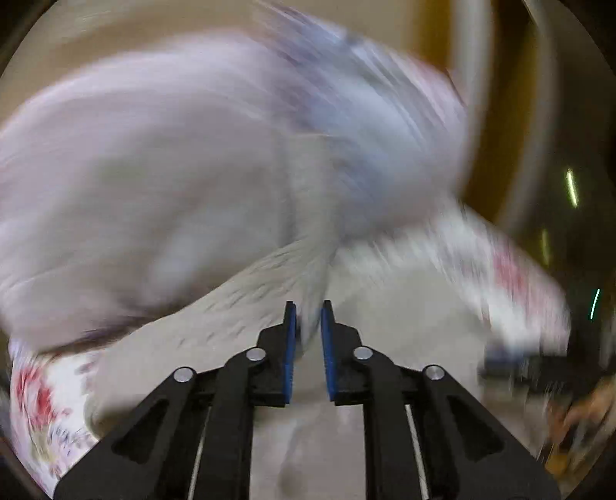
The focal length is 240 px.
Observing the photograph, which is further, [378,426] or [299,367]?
[299,367]

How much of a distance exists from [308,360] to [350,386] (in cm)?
9.7

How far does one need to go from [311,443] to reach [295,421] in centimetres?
2.0

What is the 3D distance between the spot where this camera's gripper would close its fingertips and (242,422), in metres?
0.085

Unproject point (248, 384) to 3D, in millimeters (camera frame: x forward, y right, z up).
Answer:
(63, -17, -40)

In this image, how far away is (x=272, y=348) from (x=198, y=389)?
3.2 cm

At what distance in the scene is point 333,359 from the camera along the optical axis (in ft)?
0.256

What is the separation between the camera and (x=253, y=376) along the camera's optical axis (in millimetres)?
68

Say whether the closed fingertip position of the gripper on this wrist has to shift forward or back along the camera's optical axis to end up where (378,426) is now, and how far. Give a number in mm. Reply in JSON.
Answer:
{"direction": "back", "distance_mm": 86}

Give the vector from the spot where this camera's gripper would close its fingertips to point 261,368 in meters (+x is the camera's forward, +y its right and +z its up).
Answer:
(-0.059, -0.014, -0.004)

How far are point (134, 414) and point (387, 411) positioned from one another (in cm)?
7.1

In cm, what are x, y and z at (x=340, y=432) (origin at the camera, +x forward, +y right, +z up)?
(12.6, 2.5, -12.3)

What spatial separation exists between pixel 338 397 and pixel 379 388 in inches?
0.54

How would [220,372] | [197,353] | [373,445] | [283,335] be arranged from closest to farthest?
1. [373,445]
2. [220,372]
3. [283,335]
4. [197,353]

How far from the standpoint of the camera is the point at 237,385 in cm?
6.0

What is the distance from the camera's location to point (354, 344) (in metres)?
0.087

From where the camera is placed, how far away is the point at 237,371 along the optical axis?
0.218 ft

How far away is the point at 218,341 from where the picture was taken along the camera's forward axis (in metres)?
0.151

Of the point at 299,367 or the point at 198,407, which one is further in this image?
the point at 299,367

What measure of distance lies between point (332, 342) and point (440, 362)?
14.9 cm

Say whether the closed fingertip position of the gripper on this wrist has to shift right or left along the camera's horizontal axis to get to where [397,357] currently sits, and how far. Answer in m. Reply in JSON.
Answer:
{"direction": "right", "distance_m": 0.078}

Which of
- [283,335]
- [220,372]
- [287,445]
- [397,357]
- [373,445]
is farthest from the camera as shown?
[397,357]

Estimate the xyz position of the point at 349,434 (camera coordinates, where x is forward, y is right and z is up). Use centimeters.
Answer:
(12.5, 3.1, -12.6)

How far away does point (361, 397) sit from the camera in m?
0.063

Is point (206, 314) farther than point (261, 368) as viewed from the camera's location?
Yes

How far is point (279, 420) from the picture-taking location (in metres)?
0.129

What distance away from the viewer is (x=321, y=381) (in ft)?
0.482
